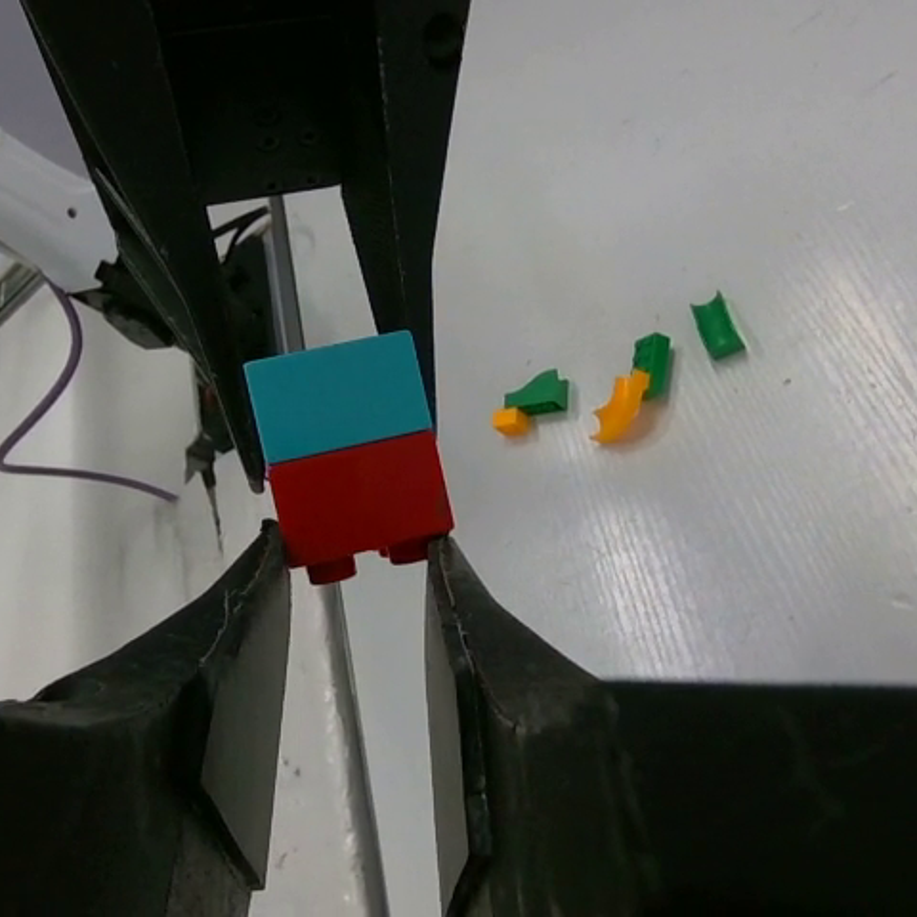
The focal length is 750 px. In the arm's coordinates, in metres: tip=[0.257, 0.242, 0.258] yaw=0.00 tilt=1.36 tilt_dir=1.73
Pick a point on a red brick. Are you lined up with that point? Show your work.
Red brick: pixel (356, 501)
Where the gripper would land, going straight down: (359, 547)
Offset right in the image ~ 0.010 m
Offset up in the image ~ 0.004 m
Image right, in the arm's axes = (cos(yaw), sin(yaw)) = (cos(0.00), sin(0.00)) = (1.000, 0.000)
Image up, in the arm's axes = (-sin(yaw), cos(yaw)) = (0.000, 1.000)
Move = offset right * image right + offset up * image up = 0.010 * (1.000, 0.000) + 0.004 * (0.000, 1.000) = (0.010, 0.004) m
New position = tip + move = (0.257, 0.242) + (0.010, 0.004) = (0.267, 0.246) m
Distance to move = sqrt(0.010**2 + 0.004**2) = 0.011 m
Lined up (within 0.02 m)? 0.011 < 0.02, so yes
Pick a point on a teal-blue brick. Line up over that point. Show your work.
Teal-blue brick: pixel (337, 396)
Where the gripper would land, going straight down: (359, 547)
Offset right in the image ~ 0.012 m (as if seen from straight overhead; perspective puts the point's pixel left of the landing spot)
Offset up in the image ~ 0.022 m
Image right, in the arm's axes = (cos(yaw), sin(yaw)) = (cos(0.00), sin(0.00)) = (1.000, 0.000)
Image up, in the arm's axes = (-sin(yaw), cos(yaw)) = (0.000, 1.000)
Move = offset right * image right + offset up * image up = 0.012 * (1.000, 0.000) + 0.022 * (0.000, 1.000) = (0.012, 0.022) m
New position = tip + move = (0.257, 0.242) + (0.012, 0.022) = (0.269, 0.264) m
Distance to move = sqrt(0.012**2 + 0.022**2) = 0.025 m
Lined up before the move (within 0.02 m)? 0.025 >= 0.02, so no
